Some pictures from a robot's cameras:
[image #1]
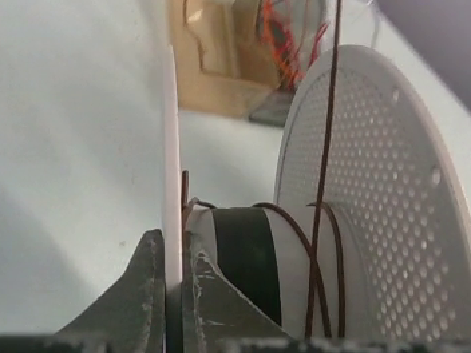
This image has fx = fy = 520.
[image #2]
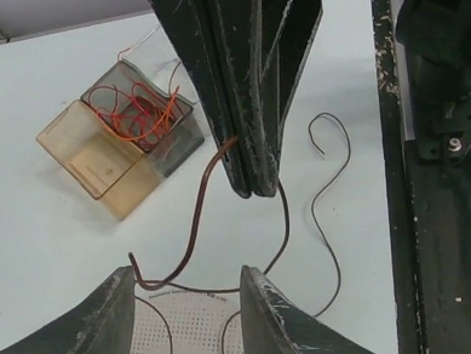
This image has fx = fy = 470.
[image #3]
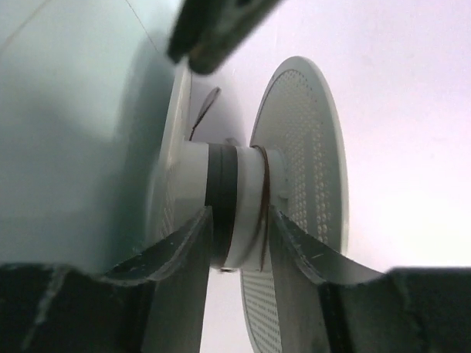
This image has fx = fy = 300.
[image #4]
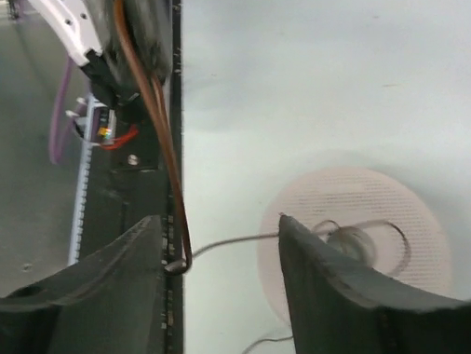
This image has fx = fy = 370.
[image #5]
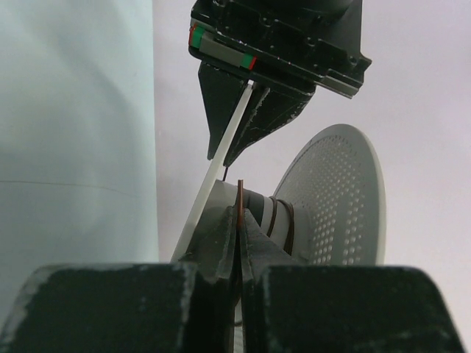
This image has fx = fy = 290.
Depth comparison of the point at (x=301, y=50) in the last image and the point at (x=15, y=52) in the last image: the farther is the point at (x=15, y=52) in the last image.
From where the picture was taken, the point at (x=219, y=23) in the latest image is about 12 cm away.
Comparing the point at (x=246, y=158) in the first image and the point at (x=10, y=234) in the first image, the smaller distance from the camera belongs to the point at (x=10, y=234) in the first image.
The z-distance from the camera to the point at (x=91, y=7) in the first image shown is 50 cm.
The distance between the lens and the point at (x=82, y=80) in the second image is 76 cm.
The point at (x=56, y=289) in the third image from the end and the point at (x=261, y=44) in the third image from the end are 28 cm apart.
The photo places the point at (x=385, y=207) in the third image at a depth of 30 cm.
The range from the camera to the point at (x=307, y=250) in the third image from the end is 9 cm.
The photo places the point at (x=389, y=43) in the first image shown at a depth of 73 cm.
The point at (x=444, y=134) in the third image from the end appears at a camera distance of 30 cm.
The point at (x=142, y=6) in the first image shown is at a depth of 53 cm.
